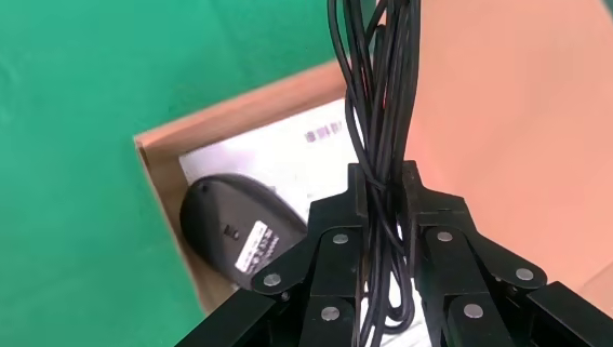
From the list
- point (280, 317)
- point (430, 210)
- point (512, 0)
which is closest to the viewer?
point (280, 317)

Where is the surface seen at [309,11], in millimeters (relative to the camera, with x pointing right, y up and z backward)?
(4, 147, -428)

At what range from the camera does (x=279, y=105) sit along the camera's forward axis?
368mm

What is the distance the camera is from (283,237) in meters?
0.32

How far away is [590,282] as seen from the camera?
33.9 cm

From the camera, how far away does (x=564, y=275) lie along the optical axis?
0.34 meters

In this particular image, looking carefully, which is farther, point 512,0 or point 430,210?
point 512,0

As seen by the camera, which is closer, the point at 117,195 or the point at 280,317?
the point at 280,317

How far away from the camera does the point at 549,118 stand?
364 millimetres

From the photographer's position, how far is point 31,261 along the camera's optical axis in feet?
1.06

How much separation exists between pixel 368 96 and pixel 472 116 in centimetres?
23.8

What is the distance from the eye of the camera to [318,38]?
1.380ft

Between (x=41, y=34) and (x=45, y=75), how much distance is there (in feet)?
0.11

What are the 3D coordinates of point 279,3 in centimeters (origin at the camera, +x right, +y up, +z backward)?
(-2.3, 15.1, -42.4)

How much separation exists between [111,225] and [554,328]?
31.1cm

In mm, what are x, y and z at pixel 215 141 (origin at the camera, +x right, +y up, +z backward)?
(-68, 25, -369)

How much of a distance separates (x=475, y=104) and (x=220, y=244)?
0.22 m

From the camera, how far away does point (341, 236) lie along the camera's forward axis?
11.5 centimetres

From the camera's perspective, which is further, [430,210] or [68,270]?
[68,270]

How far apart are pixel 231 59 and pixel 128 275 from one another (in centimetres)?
18.5

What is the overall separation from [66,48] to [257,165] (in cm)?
16.6

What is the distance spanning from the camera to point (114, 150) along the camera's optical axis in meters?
0.35

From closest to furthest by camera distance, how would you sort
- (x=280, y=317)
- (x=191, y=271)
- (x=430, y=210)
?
(x=280, y=317)
(x=430, y=210)
(x=191, y=271)
